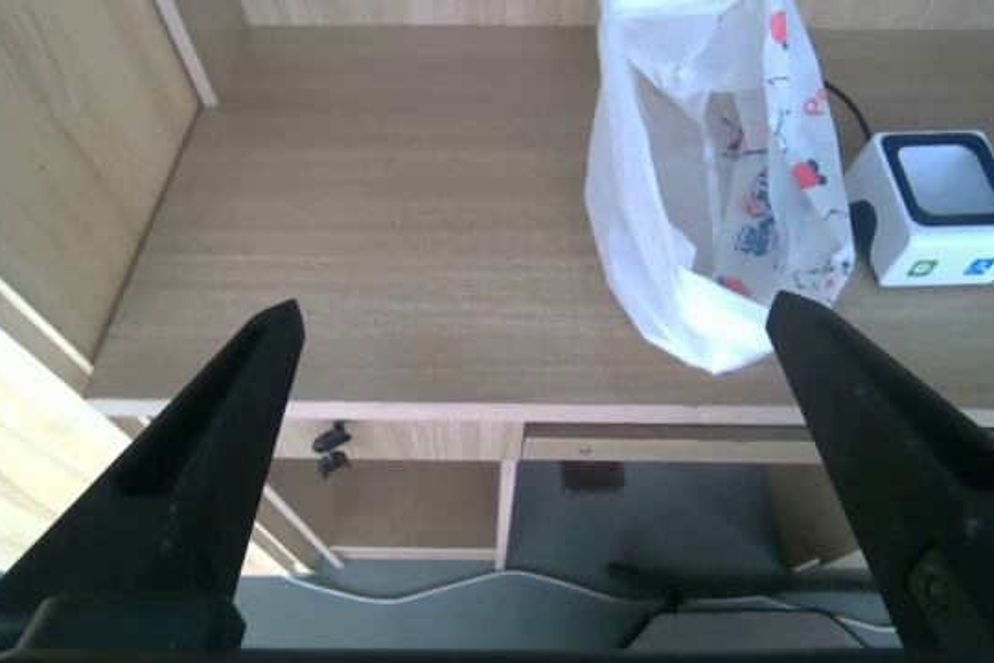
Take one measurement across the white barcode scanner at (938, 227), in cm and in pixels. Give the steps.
Actual size ≈ 12.1 cm
Edges: (936, 133), (940, 284)
Apparent size = sqrt((940 - 936)^2 + (284 - 133)^2) = 151 px
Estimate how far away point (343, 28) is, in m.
0.664
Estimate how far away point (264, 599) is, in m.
1.008
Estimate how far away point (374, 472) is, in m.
1.004
